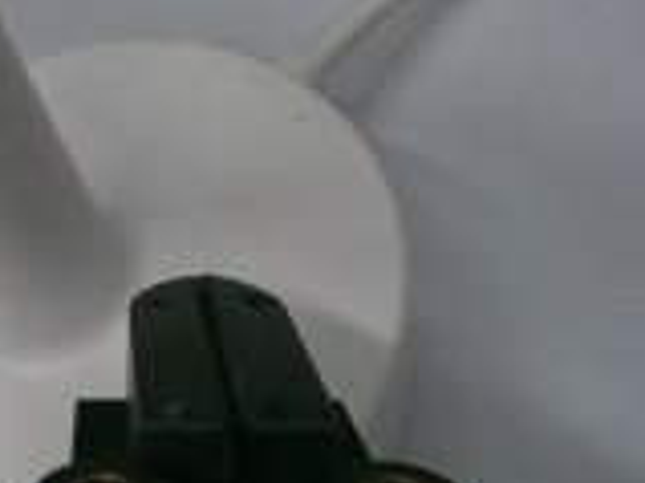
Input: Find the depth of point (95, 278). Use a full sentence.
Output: Measured from the camera, point (95, 278) is 4.6 inches away.
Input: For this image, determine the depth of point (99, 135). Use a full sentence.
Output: Along the camera's viewing axis, point (99, 135) is 5.6 inches out.
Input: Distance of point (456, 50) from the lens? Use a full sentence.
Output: Point (456, 50) has a depth from the camera of 7.2 inches.
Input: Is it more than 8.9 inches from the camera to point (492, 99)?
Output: No
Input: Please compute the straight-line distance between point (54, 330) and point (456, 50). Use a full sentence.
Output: Point (54, 330) and point (456, 50) sit about 4.0 inches from each other.
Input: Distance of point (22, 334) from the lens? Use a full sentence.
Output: The estimated depth of point (22, 334) from the camera is 4.6 inches.
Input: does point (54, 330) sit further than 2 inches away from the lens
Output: Yes
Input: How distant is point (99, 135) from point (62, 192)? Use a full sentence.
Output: Between point (62, 192) and point (99, 135), the distance is 1.5 inches.
